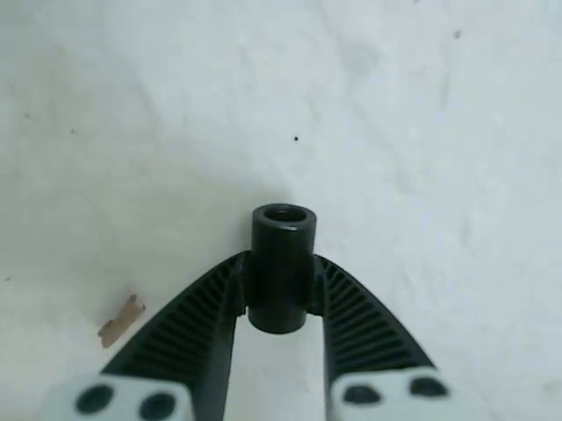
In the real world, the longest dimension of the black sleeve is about 4cm.
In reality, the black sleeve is 2cm wide.
